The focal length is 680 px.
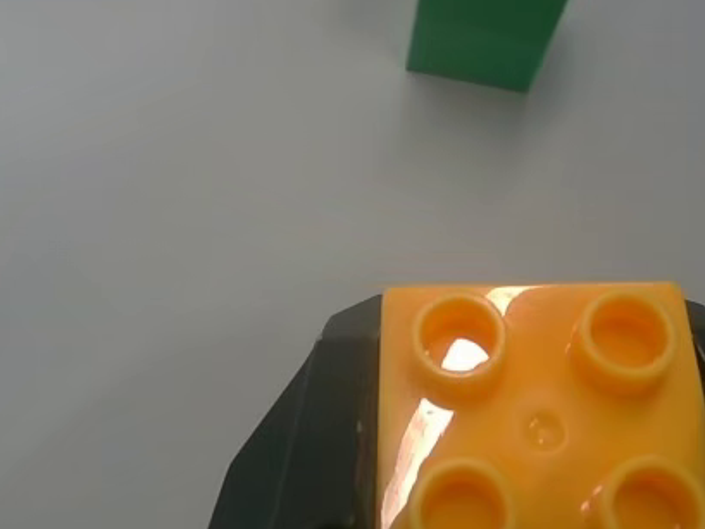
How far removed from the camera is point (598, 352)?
67 millimetres

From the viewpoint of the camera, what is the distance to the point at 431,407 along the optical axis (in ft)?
0.23

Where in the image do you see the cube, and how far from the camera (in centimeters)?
(545,476), 6.5 centimeters

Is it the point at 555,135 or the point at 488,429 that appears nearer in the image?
the point at 488,429

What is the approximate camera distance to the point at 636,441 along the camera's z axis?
0.07 meters

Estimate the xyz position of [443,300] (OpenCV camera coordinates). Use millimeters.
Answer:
(10, 4, 73)

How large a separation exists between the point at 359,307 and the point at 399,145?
6.8cm

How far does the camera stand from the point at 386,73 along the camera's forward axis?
0.15m

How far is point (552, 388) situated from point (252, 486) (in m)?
0.03

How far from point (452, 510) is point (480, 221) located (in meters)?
0.09

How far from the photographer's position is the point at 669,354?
6.6 cm

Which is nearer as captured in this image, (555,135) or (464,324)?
(464,324)

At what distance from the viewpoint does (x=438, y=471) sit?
0.06m

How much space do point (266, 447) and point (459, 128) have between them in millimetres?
99

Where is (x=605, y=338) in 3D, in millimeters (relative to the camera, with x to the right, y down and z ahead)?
(27, 8, 71)

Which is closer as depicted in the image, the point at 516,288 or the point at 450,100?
the point at 516,288

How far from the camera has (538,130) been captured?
14.8cm

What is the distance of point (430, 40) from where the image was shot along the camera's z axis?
0.487ft
